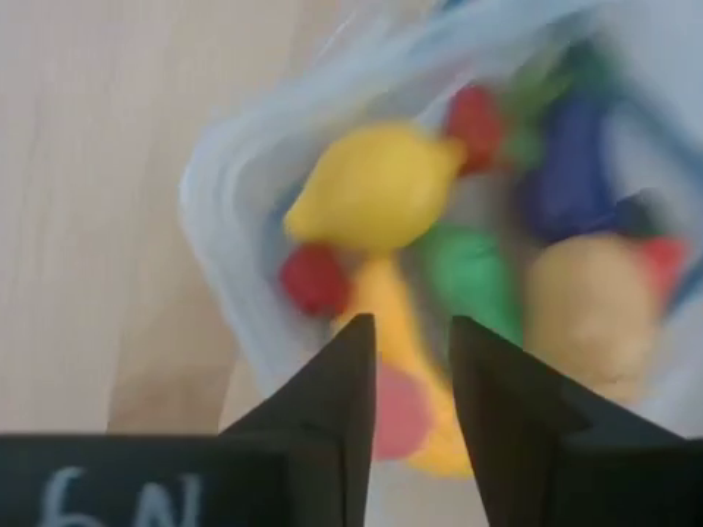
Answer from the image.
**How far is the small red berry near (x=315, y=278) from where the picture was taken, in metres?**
The camera is 0.167 m from the small red berry near (x=315, y=278).

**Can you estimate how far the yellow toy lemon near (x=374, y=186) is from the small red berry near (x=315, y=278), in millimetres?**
Best guess: 39 mm.

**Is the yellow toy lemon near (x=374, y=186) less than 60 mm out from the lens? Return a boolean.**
False

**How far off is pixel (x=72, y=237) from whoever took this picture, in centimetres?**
That's 19.5 cm.

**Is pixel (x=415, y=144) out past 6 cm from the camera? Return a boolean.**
True

